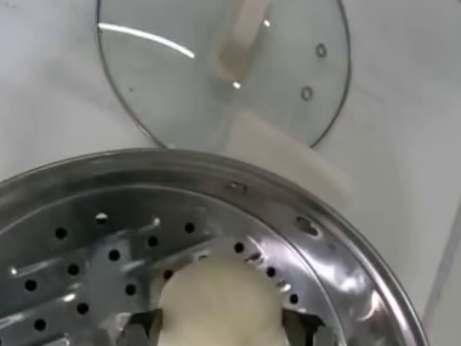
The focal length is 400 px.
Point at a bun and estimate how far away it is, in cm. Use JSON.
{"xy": [222, 312], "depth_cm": 23.1}
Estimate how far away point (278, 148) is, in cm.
42.6
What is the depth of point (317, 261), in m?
0.254
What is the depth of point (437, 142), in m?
0.485
